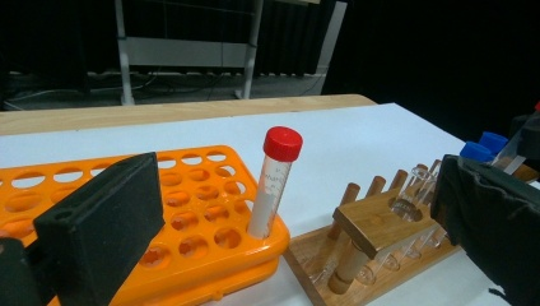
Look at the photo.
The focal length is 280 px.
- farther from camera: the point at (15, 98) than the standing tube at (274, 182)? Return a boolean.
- true
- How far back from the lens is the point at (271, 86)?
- 2.301 m
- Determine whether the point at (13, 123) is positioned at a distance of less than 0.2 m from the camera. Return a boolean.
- false
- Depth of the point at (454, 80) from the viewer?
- 0.991 m
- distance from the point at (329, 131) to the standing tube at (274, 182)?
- 0.304 m
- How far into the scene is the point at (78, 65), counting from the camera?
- 1.340 m
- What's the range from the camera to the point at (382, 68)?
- 1.286 m
